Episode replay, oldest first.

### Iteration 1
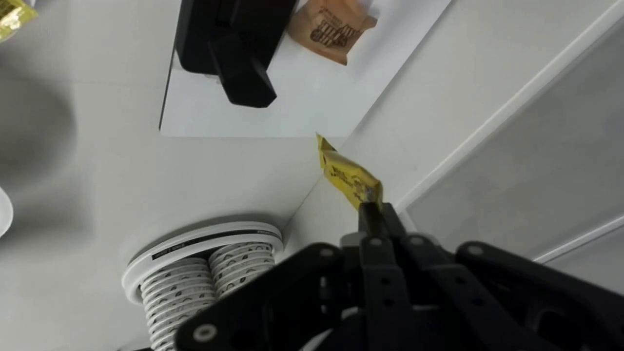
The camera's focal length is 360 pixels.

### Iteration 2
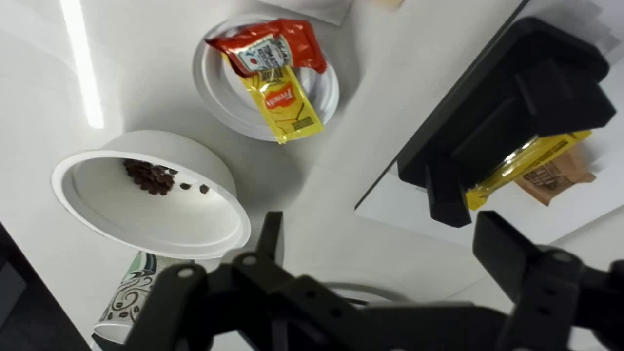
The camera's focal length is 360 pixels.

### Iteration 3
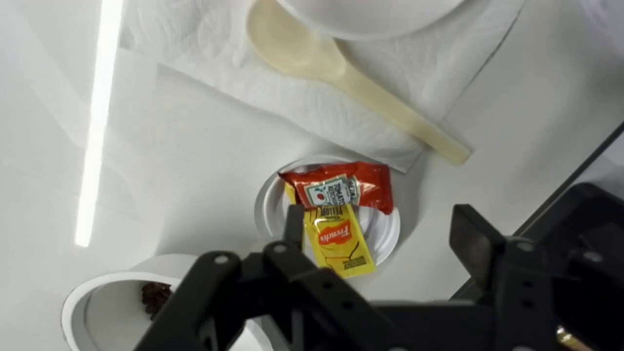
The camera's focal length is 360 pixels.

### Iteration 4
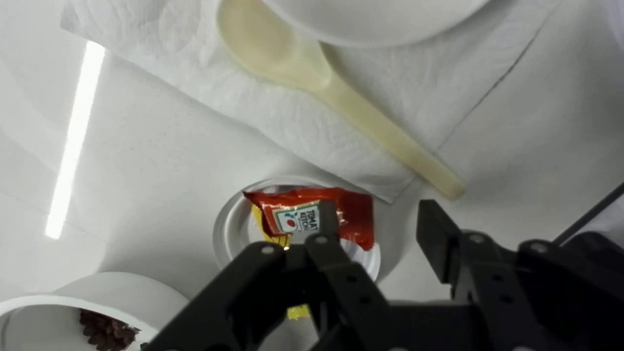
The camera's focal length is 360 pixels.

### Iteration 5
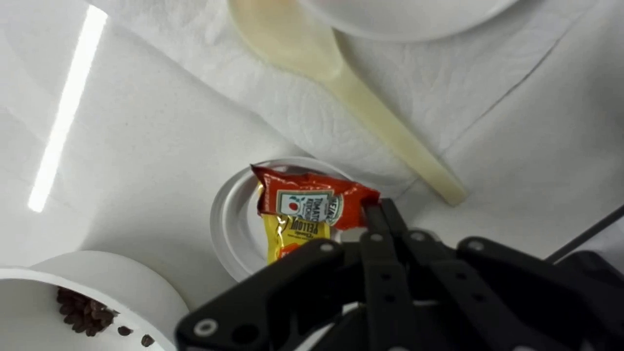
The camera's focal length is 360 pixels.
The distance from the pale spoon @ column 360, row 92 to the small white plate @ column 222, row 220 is 10cm.
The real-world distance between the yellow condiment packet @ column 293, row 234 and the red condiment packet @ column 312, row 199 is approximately 2cm.
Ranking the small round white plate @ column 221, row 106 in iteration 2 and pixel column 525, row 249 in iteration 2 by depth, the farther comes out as the small round white plate @ column 221, row 106 in iteration 2.
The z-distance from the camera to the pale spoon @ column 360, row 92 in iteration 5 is 16cm.
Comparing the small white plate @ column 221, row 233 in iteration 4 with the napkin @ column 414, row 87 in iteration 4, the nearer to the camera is the napkin.
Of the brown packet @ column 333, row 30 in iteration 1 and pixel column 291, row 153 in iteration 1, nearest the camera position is the brown packet @ column 333, row 30 in iteration 1.
